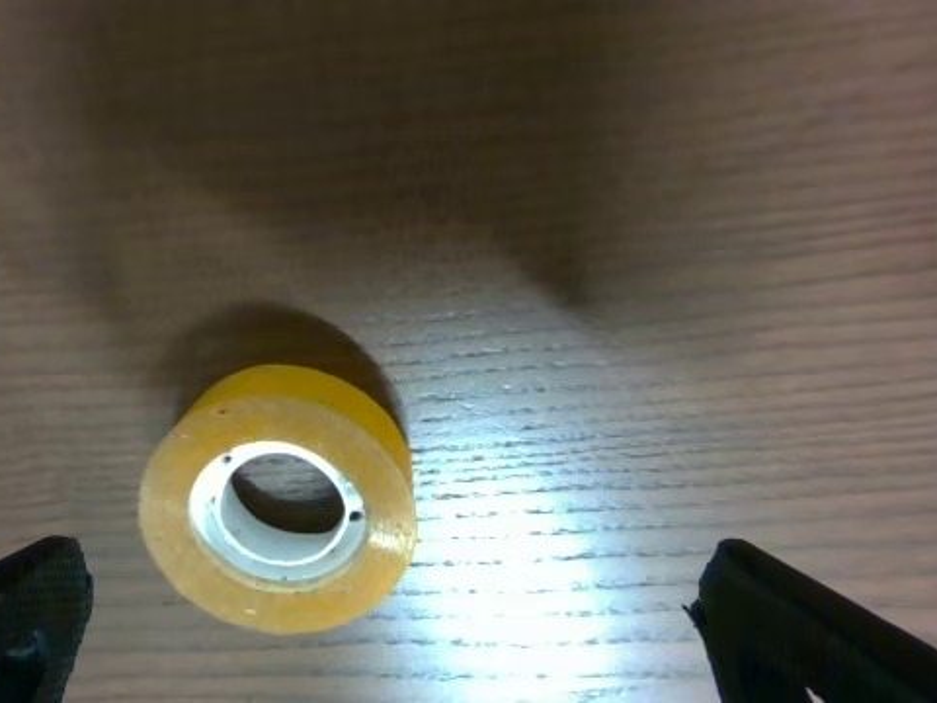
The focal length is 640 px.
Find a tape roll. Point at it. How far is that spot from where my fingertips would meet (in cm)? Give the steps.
Where the fingertips would meet: at (377, 576), depth ≈ 9.5 cm
Tape roll: at (284, 582), depth ≈ 13.2 cm
Ahead = object depth − fingertip depth = 13.2 − 9.5 = 3.7 cm
Right of the fingertips ≈ -2.0 cm
Down from the fingertips ≈ 1.4 cm
Distance = √(ahead² + right² + down²) = √(3.7² + (-2.0)² + 1.4²) = 4.4 cm
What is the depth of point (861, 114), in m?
0.121
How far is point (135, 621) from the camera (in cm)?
15.8
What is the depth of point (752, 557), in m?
0.086
